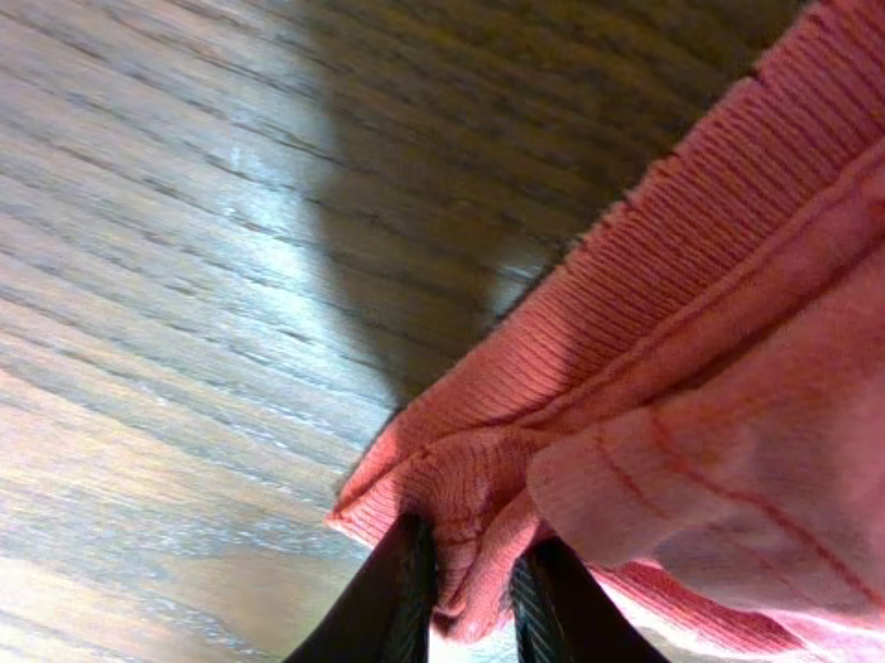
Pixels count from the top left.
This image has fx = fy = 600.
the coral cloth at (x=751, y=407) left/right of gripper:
right
